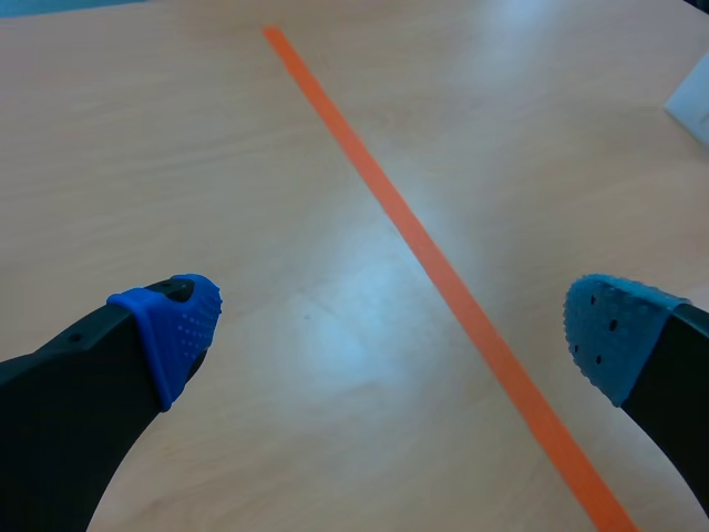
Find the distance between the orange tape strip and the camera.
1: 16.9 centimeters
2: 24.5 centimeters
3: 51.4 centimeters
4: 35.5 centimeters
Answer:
2: 24.5 centimeters
